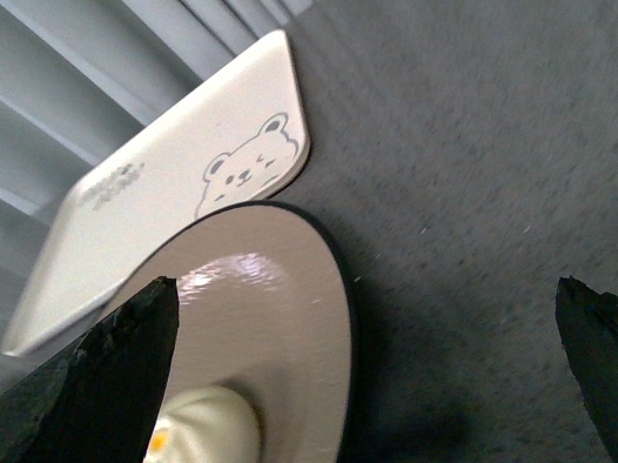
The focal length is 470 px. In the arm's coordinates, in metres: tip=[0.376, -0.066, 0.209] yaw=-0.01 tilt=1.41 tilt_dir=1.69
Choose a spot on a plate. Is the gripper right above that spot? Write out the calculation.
Plate: at (283, 300)
Going straight down, the gripper lands at: (549, 453)
Offset right in the picture ≈ -0.097 m
Offset up in the picture ≈ 0.083 m
Picture right, in the arm's axes = (cos(yaw), sin(yaw)) = (cos(-0.01), sin(-0.01)) = (1.000, -0.010)
Picture up, in the arm's axes = (-sin(yaw), cos(yaw)) = (0.010, 1.000)
Move = offset right * picture right + offset up * picture up = -0.097 * (1.000, -0.010) + 0.083 * (0.010, 1.000) = (-0.096, 0.084) m
Target = tip + move = (0.376, -0.066) + (-0.096, 0.084) = (0.280, 0.018) m
Length of the move = sqrt((-0.096)^2 + 0.084^2) = 0.128 m
Lined up (within 0.02 m)? 0.128 >= 0.02, so no
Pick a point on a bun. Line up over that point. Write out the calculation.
Bun: at (213, 421)
Going straight down, the gripper lands at: (549, 453)
Offset right in the picture ≈ -0.114 m
Offset up in the picture ≈ 0.020 m
Picture right, in the arm's axes = (cos(yaw), sin(yaw)) = (cos(-0.01), sin(-0.01)) = (1.000, -0.010)
Picture up, in the arm's axes = (-sin(yaw), cos(yaw)) = (0.010, 1.000)
Move = offset right * picture right + offset up * picture up = -0.114 * (1.000, -0.010) + 0.020 * (0.010, 1.000) = (-0.114, 0.021) m
Target = tip + move = (0.376, -0.066) + (-0.114, 0.021) = (0.262, -0.045) m
Length of the move = sqrt((-0.114)^2 + 0.021^2) = 0.116 m
Lined up before the move (within 0.02 m)? 0.116 >= 0.02, so no
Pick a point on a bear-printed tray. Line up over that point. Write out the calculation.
Bear-printed tray: at (166, 217)
Going straight down, the gripper lands at: (549, 453)
Offset right in the picture ≈ -0.269 m
Offset up in the picture ≈ 0.253 m
Picture right, in the arm's axes = (cos(yaw), sin(yaw)) = (cos(-0.01), sin(-0.01)) = (1.000, -0.010)
Picture up, in the arm's axes = (-sin(yaw), cos(yaw)) = (0.010, 1.000)
Move = offset right * picture right + offset up * picture up = -0.269 * (1.000, -0.010) + 0.253 * (0.010, 1.000) = (-0.266, 0.256) m
Target = tip + move = (0.376, -0.066) + (-0.266, 0.256) = (0.110, 0.190) m
Length of the move = sqrt((-0.266)^2 + 0.256^2) = 0.369 m
Lined up before the move (within 0.02 m)? 0.369 >= 0.02, so no
